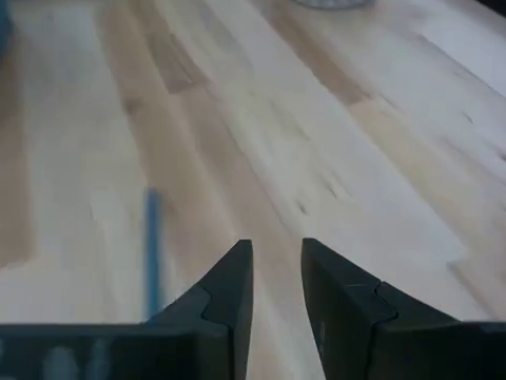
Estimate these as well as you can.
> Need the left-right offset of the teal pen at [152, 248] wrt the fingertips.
Left by 7.6 centimeters
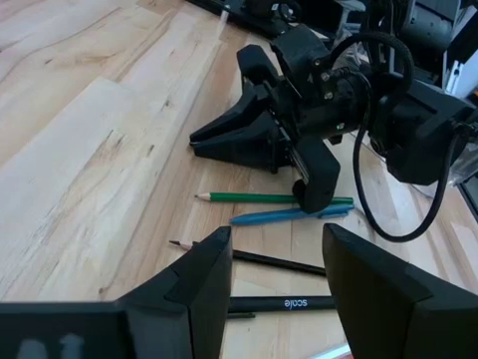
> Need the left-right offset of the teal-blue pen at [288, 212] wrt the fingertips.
Right by 2.7 centimeters
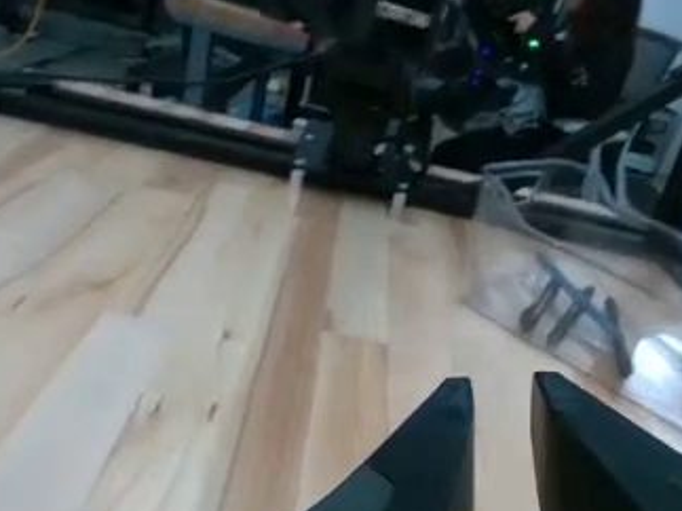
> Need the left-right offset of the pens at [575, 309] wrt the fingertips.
Right by 9.4 centimeters
